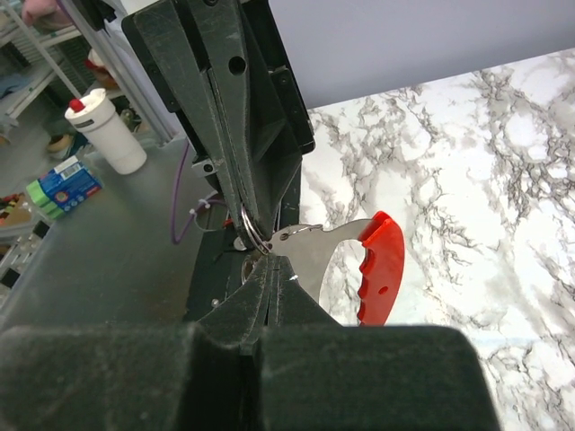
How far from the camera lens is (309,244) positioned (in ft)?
0.523

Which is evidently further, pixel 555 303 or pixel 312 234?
pixel 555 303

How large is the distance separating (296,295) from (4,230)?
876 mm

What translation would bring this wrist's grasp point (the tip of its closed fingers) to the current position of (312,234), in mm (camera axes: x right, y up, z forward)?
(16, 12, 11)

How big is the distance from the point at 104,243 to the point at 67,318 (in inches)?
5.75

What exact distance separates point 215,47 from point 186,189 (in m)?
0.548

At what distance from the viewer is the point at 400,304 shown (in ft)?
1.356

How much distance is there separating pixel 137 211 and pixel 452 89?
0.637m

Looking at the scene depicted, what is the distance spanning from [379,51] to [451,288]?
0.486 meters

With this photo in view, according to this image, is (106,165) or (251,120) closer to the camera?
(251,120)

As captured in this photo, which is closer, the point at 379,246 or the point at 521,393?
the point at 379,246

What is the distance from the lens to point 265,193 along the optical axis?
6.38 inches

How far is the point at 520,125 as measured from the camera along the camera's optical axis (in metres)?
0.540

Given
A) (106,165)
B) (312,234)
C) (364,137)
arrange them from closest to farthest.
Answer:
(312,234), (364,137), (106,165)

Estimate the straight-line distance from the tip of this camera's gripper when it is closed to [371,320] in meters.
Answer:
0.077

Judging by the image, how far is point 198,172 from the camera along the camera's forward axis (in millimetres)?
225

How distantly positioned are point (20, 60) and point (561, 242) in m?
3.181

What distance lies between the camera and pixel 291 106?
0.198 metres

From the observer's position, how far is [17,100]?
2.032 metres

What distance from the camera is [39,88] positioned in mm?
2169

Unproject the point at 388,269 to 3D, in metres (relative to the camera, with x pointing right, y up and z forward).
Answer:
(0.050, -0.027, 0.179)

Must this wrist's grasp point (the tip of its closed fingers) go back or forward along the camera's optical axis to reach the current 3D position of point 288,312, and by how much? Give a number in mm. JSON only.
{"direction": "back", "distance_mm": 63}

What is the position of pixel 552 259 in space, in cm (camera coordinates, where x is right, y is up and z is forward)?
(29.8, -4.7, 39.4)

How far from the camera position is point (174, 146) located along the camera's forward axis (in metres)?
0.803

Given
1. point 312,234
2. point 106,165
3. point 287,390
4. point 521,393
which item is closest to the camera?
point 287,390

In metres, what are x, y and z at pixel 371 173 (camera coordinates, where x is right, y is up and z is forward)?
(0.131, 0.070, 0.566)

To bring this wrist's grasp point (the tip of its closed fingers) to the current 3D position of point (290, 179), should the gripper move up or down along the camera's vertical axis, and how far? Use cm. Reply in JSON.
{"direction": "up", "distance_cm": 4.0}
